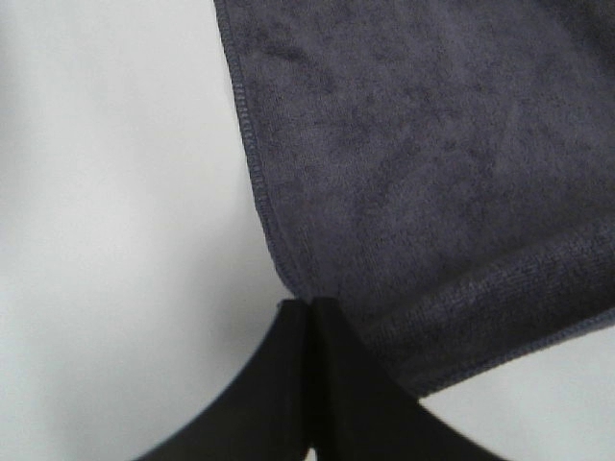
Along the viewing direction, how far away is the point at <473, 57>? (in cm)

25.5 cm.

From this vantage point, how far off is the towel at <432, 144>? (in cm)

23.0 cm.

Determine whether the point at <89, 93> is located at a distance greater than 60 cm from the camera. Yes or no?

No.

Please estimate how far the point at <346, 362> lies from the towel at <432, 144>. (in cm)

16.5 cm.

